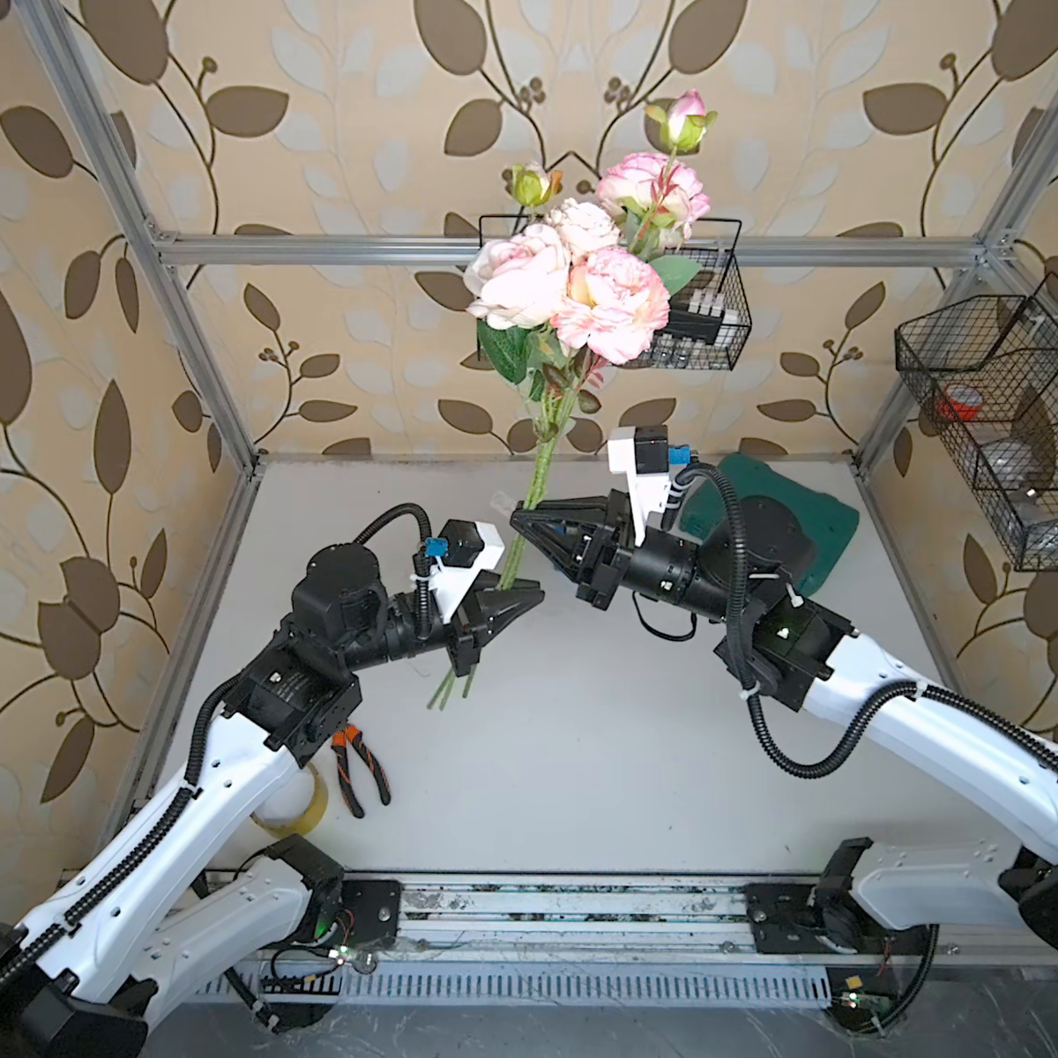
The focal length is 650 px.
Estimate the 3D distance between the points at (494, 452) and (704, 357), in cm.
48.2
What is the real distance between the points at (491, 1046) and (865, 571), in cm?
85.7
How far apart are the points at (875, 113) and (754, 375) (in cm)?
40.2
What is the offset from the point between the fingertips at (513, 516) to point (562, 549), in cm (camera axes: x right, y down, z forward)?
4.4, 3.0, 1.2
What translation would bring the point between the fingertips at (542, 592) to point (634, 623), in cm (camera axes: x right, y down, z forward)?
8.3, 2.5, -3.4
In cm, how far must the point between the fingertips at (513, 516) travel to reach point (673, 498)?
13.6
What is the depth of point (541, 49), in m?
0.766
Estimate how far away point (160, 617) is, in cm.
98.5
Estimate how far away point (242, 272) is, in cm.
98.1
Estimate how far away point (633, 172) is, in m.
0.429
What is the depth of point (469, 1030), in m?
0.690
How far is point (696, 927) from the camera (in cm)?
74.7
